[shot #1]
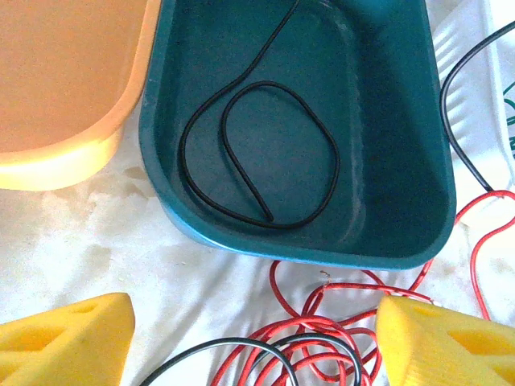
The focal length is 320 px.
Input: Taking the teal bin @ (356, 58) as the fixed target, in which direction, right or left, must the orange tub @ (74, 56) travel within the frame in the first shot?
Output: right
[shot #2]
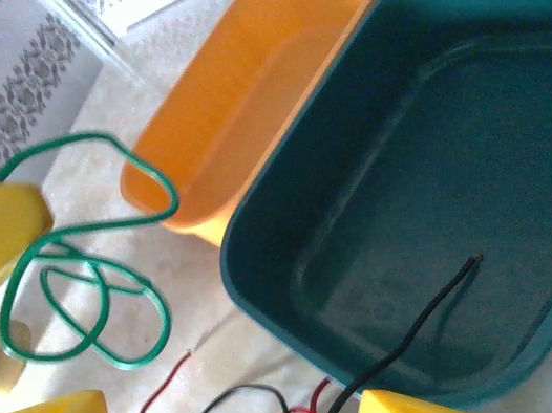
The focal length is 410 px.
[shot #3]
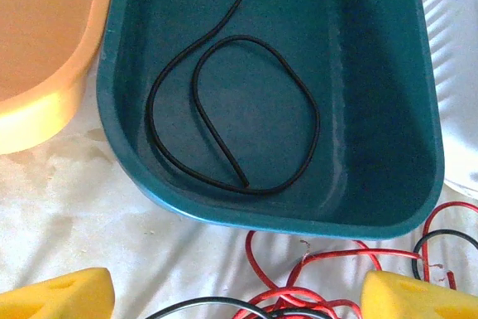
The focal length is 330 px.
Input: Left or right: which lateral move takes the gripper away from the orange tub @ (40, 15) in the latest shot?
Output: right
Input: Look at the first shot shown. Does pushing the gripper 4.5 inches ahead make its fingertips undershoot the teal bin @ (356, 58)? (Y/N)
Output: Y
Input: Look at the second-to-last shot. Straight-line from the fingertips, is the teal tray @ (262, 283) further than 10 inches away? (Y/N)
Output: N
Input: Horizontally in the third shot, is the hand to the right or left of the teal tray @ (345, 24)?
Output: left
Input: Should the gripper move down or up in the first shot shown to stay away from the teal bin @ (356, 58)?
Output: down
